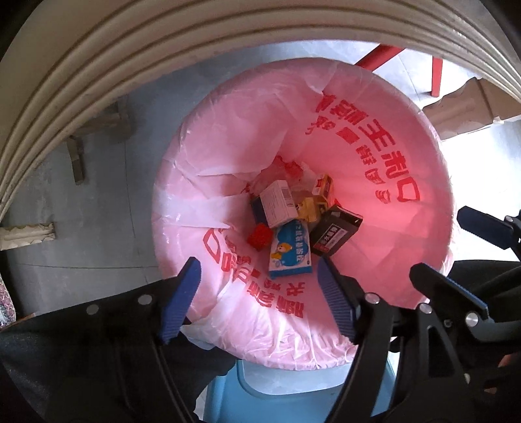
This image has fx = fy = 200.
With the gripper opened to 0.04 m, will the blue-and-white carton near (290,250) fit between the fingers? no
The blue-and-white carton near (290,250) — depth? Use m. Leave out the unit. 0.290
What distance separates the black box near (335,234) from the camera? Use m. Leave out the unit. 0.287
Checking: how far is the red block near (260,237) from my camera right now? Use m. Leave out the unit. 0.309
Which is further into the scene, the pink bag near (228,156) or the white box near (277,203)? white box
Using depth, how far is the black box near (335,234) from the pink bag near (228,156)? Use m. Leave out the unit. 0.196
